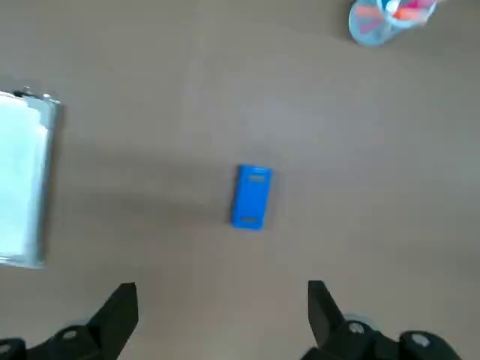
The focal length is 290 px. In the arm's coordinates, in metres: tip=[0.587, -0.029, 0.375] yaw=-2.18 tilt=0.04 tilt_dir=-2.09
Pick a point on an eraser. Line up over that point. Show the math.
Eraser: at (250, 196)
Where the gripper would land: (227, 189)
Error right in the picture: about 0.040 m
Error up in the picture: about -0.008 m
Picture right, in the arm's axes = (cos(yaw), sin(yaw)) = (cos(-2.18), sin(-2.18)) = (-0.572, -0.820)
Picture up, in the arm's axes = (-sin(yaw), cos(yaw)) = (0.820, -0.572)
Move = error right * picture right + error up * picture up = 0.040 * (-0.572, -0.820) + (-0.008) * (0.820, -0.572) = (-0.029, -0.028) m
Goal = tip + move = (0.587, -0.029) + (-0.029, -0.028) = (0.558, -0.057) m
Distance to move = sqrt((-0.029)^2 + (-0.028)^2) = 0.040 m
Lined up before moving (within 0.02 m)? 0.040 >= 0.02, so no
